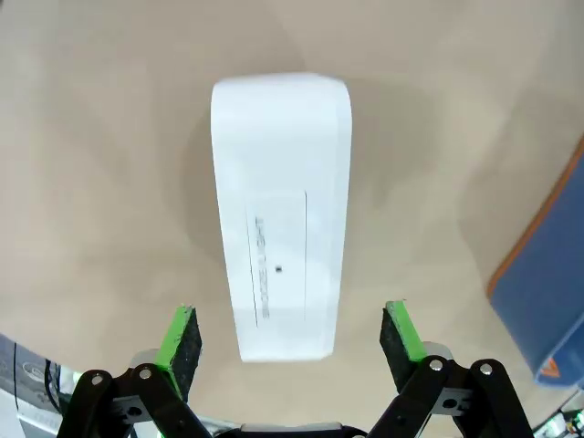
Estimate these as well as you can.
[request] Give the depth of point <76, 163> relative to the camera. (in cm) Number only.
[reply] 16.4
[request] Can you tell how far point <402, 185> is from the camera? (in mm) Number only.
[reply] 200
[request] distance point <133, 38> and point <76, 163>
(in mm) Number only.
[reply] 79
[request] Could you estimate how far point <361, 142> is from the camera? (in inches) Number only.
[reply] 7.2
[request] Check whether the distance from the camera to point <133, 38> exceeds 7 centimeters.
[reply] yes
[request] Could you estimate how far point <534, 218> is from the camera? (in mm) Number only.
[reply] 231
